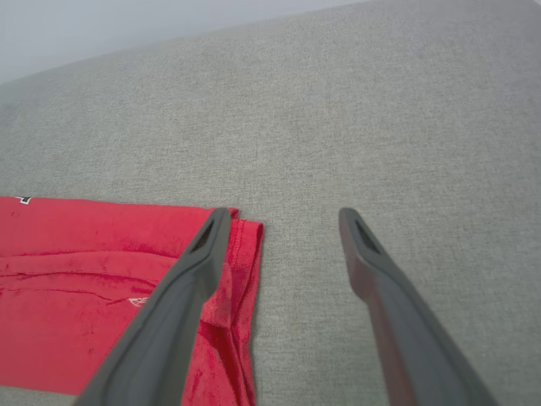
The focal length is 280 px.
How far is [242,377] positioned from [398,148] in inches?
7.81

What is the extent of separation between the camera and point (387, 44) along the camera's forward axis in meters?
0.275

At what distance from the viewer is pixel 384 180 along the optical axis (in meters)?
0.206

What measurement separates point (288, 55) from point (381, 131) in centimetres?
14.5

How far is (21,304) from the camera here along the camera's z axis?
22.2cm

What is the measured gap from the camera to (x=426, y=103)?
0.230 meters

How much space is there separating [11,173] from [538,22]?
1.959 feet

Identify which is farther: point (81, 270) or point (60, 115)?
point (60, 115)

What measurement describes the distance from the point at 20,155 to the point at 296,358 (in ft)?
1.228

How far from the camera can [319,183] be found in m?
0.214

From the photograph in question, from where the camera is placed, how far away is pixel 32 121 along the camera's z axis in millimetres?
350

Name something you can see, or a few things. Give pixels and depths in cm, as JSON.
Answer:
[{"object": "red hem", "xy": [62, 294], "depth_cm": 21.7}]

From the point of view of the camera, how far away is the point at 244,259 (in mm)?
196

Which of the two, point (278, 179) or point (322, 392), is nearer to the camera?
point (322, 392)

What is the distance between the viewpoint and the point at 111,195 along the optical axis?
253 millimetres

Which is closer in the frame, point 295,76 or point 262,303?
point 262,303

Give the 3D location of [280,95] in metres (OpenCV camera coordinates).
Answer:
(0.010, -0.105, 0.267)

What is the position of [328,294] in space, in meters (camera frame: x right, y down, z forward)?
(0.038, 0.060, 0.181)
